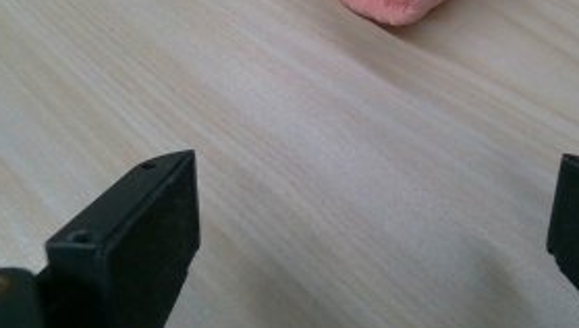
depth at point (521, 5) (centimetres) = 15
larger camera distance point (281, 73) or point (559, 293) = point (281, 73)
point (185, 73) to point (281, 73) straight line (centimetres) = 3
sensor-to-point (573, 316) distance (centimetres) = 11
direct distance point (573, 316)–point (488, 221) (centimetres) = 3
distance point (52, 19) to point (559, 293) (centimetres) = 18
camera-to-point (488, 221) distance (centimetres) = 12
